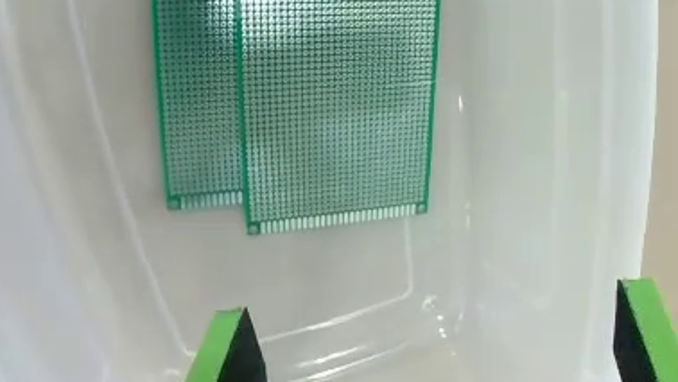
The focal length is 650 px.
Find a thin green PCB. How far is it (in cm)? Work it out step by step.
Position in the image: (338, 11)
Edge pixels: (241, 86), (433, 86)
Size in the image = 433 − 241 = 192 px
Physical size ≈ 8.0 cm
Depth = focal length × physical size / size in the image = 650 × 8.0 / 192 = 27.1 cm
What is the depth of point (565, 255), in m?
0.235
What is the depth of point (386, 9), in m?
0.256
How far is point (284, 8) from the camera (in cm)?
24.3
